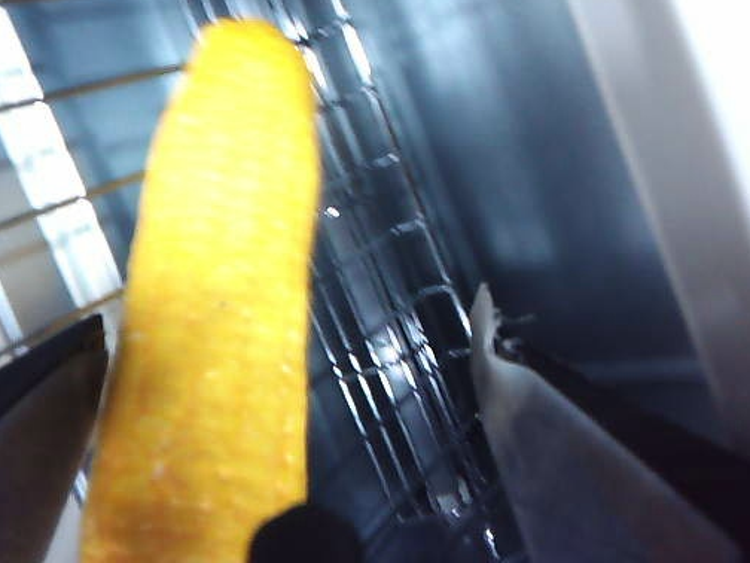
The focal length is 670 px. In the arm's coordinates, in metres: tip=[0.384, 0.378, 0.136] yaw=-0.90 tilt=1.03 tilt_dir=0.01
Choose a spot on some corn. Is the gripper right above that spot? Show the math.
Corn: pixel (201, 444)
Spot straight below the gripper: (294, 333)
Gap right in the picture ≈ -0.023 m
Gap up in the picture ≈ -0.021 m
Picture right, in the arm's axes = (cos(yaw), sin(yaw)) = (cos(-0.90), sin(-0.90)) = (0.622, -0.783)
Picture up, in the arm's axes = (-sin(yaw), cos(yaw)) = (0.783, 0.622)
Move = gap right × picture right + gap up × picture up = -0.023 × (0.622, -0.783) + (-0.021) × (0.783, 0.622) = (-0.031, 0.005) m
Target = tip + move = (0.384, 0.378) + (-0.031, 0.005) = (0.353, 0.383) m
Distance to move = √((-0.031)² + 0.005²) = 0.031 m
Lined up (within 0.02 m)? 0.031 ≥ 0.02, so no
